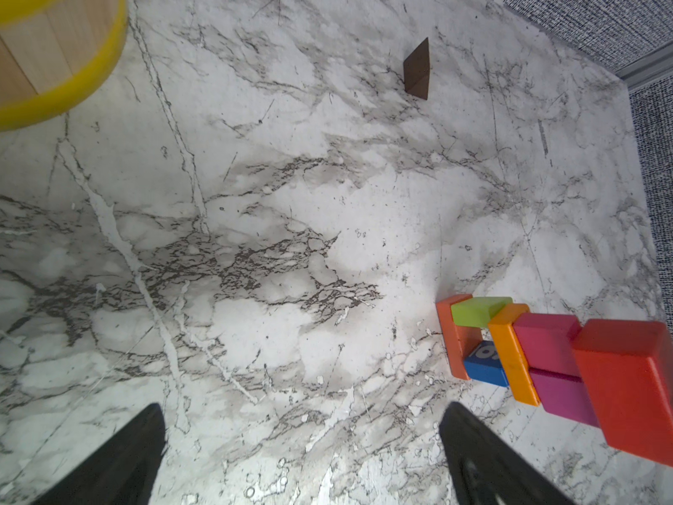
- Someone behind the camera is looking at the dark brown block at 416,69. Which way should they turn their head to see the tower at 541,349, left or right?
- right
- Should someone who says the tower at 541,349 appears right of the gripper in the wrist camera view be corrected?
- no
